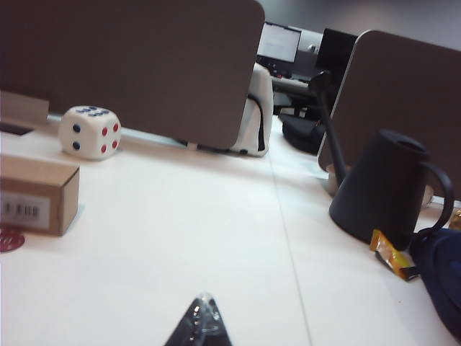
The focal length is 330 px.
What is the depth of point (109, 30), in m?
0.679
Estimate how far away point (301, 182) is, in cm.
75.5
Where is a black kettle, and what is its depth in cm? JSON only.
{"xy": [386, 191], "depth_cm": 52.9}
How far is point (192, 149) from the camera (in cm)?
78.9
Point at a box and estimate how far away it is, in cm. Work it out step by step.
Location: (37, 195)
Opposite edges: (32, 231), (42, 160)
Apparent size = √((42 - 32)² + (231 - 160)²) = 72 px
Physical size ≈ 8.9 cm
Depth = focal length · physical size / apparent size = 330 · 8.9 / 72 = 40.8 cm
